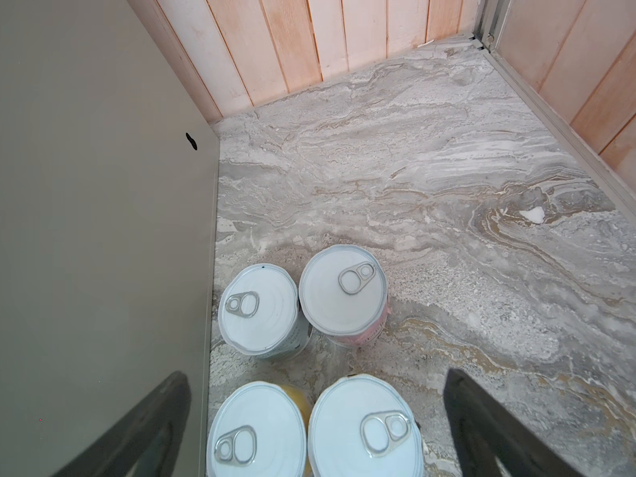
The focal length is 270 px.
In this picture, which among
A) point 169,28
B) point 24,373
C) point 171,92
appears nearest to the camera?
point 24,373

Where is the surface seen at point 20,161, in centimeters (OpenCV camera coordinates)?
(-17.3, -4.2, 15.1)

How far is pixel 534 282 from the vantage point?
0.25 m

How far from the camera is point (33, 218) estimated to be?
0.15m

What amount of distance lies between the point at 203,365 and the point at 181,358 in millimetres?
36

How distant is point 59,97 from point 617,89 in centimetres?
54.2

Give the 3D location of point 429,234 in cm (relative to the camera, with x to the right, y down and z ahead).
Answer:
(12.1, -0.4, 29.5)

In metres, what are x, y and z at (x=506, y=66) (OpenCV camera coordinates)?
(0.312, -0.267, 0.442)

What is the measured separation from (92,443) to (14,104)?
0.19 meters

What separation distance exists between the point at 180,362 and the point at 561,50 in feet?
1.89

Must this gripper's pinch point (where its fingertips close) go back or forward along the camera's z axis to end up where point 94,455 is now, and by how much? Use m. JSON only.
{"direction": "back", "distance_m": 0.033}

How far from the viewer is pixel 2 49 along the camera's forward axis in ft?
0.50

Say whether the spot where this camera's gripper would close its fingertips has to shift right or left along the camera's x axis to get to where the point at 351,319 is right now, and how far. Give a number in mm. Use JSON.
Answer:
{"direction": "right", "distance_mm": 29}

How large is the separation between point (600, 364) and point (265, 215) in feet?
1.15

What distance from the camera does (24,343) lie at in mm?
135

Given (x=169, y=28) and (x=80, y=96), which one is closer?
(x=80, y=96)

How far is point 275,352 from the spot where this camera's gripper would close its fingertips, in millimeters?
145

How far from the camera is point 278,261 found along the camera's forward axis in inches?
12.66

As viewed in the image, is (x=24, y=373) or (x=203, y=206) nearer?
(x=24, y=373)

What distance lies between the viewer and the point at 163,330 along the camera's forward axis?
232 mm

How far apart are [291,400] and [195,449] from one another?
11.8 centimetres

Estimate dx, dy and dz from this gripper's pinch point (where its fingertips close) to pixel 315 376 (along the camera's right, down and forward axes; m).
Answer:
(0.000, 0.075, 0.163)

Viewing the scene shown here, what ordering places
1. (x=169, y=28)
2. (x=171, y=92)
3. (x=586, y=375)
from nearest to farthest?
(x=586, y=375) < (x=171, y=92) < (x=169, y=28)

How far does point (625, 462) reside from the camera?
7.58 inches

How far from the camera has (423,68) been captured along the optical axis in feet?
1.36

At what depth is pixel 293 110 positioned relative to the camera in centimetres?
43.9

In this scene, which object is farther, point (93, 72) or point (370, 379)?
point (93, 72)
